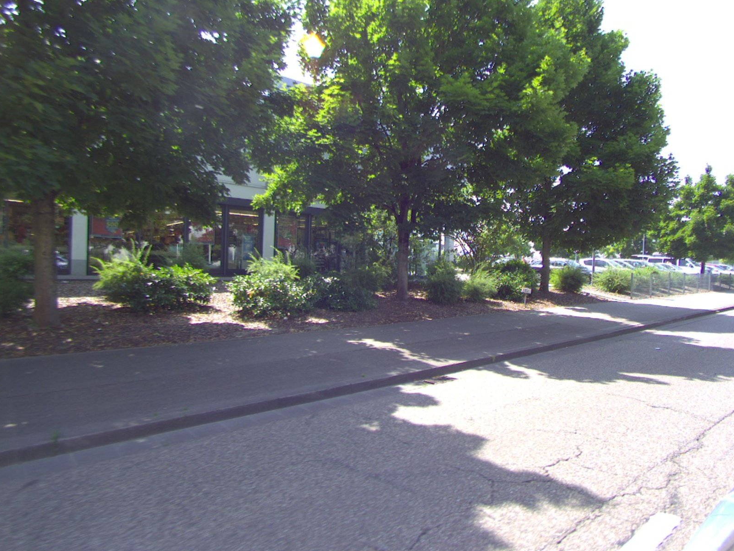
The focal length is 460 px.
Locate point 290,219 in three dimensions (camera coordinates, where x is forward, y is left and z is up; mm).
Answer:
(19195, 3210, 2285)

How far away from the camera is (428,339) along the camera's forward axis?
28.0 feet

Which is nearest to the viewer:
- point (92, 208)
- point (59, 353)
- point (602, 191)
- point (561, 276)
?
point (59, 353)

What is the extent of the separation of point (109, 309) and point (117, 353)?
12.1 feet

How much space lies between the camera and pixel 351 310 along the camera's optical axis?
440 inches

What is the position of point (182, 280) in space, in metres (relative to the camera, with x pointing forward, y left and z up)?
(10.11, 4.08, -0.11)

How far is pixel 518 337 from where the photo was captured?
9.12m

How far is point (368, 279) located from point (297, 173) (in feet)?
15.0

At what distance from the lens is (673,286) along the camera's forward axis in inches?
889

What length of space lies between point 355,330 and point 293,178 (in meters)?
4.77

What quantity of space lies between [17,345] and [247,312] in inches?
169

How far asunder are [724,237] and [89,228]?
1343 inches

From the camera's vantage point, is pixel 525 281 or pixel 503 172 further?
pixel 525 281

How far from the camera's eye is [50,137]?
4965 mm

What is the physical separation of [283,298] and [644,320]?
9.69m

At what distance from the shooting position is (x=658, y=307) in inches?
612

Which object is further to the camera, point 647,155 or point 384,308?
point 647,155

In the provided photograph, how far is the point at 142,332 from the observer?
757 centimetres

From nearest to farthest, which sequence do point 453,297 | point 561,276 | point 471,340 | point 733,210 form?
point 471,340, point 453,297, point 561,276, point 733,210

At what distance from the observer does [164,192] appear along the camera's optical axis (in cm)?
839

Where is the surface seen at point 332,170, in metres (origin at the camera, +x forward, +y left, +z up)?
(10.34, 0.79, 2.29)

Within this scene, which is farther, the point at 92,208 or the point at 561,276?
the point at 561,276

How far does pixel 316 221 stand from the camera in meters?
10.8
